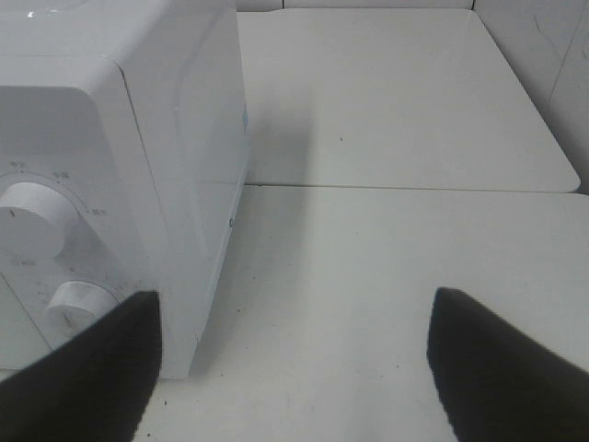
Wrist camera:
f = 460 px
Is the gripper pointing at the microwave @ (111, 184) tightly enough, meaning within 5 centimetres? Format: JSON
Answer:
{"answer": false}
If the gripper moves 7 centimetres in the direction it points, is it still short of the microwave @ (111, 184), or not? Format: JSON
Answer:
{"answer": true}
